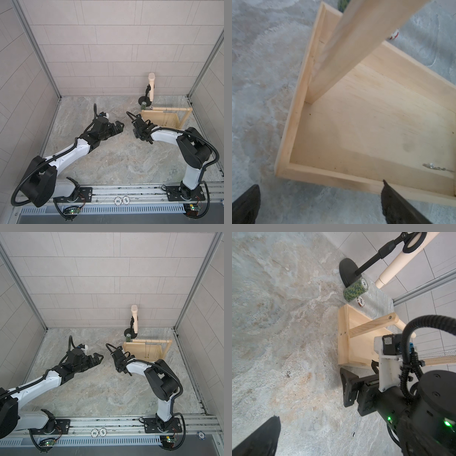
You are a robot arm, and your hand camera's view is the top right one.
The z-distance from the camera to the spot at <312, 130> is 13.2 cm.
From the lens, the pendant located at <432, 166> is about 22.2 cm away.
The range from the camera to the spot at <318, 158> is 12.9 cm.
